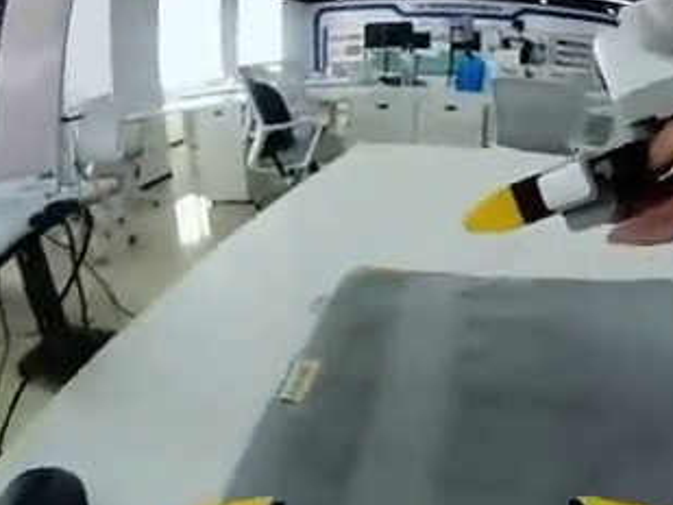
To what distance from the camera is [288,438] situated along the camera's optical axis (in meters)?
0.26

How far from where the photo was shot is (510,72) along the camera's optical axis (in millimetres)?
3022

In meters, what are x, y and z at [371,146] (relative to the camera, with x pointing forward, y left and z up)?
(1.091, -0.077, 0.253)

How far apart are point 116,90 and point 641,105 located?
428.6cm

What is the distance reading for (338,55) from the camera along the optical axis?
625.3 centimetres

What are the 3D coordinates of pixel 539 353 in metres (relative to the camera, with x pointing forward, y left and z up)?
(0.314, -0.149, -0.075)

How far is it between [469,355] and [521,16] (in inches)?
258.86

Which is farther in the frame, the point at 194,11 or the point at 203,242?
the point at 194,11

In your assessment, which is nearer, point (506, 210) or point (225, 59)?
point (506, 210)

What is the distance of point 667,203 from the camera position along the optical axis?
0.23 metres

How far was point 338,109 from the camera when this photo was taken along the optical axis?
2.95m

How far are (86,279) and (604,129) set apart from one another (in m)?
3.19

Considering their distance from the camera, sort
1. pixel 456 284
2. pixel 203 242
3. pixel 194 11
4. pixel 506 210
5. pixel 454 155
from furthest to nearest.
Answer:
pixel 194 11 > pixel 203 242 > pixel 454 155 > pixel 456 284 > pixel 506 210

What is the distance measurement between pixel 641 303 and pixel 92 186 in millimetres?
3001

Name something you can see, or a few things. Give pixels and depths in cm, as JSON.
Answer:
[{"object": "grey towel", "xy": [528, 419], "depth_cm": 25.3}, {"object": "white table", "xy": [419, 214], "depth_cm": 62.1}]

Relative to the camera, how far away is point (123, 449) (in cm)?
26.1

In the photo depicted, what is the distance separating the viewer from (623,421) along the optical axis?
0.23m

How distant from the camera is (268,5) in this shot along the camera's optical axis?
5.95 m
